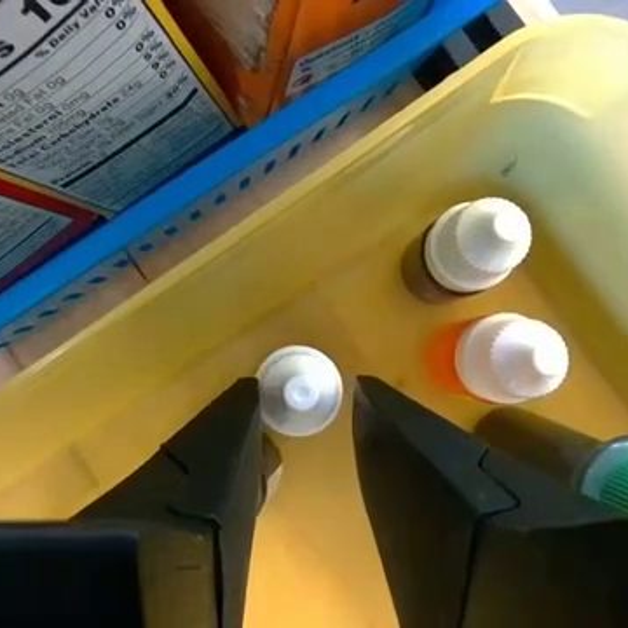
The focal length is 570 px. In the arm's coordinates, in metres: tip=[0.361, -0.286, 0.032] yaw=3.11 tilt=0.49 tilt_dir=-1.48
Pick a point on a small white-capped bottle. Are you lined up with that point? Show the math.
Small white-capped bottle: at (297, 388)
Going straight down, the gripper lands at: (316, 408)
Error right in the picture ≈ -0.003 m
Error up in the picture ≈ 0.003 m
Picture right, in the arm's axes = (cos(yaw), sin(yaw)) = (cos(3.11), sin(3.11)) = (-1.000, 0.032)
Picture up, in the arm's axes = (-sin(yaw), cos(yaw)) = (-0.032, -1.000)
Move = error right × picture right + error up × picture up = -0.003 × (-1.000, 0.032) + 0.003 × (-0.032, -1.000) = (0.003, -0.003) m
Target = tip + move = (0.361, -0.286) + (0.003, -0.003) = (0.364, -0.289) m
Distance to move = √(0.003² + (-0.003)²) = 0.004 m
Lined up (within 0.02 m)? 0.004 < 0.02, so yes
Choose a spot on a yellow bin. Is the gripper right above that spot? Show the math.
Yellow bin: at (616, 138)
Going straight down, the gripper lands at: (316, 408)
Error right in the picture ≈ 0.050 m
Error up in the picture ≈ 0.045 m
Picture right, in the arm's axes = (cos(yaw), sin(yaw)) = (cos(3.11), sin(3.11)) = (-1.000, 0.032)
Picture up, in the arm's axes = (-sin(yaw), cos(yaw)) = (-0.032, -1.000)
Move = error right × picture right + error up × picture up = 0.050 × (-1.000, 0.032) + 0.045 × (-0.032, -1.000) = (-0.051, -0.043) m
Target = tip + move = (0.361, -0.286) + (-0.051, -0.043) = (0.310, -0.329) m
Distance to move = √((-0.051)² + (-0.043)²) = 0.067 m
Lined up (within 0.02 m)? 0.067 ≥ 0.02, so no
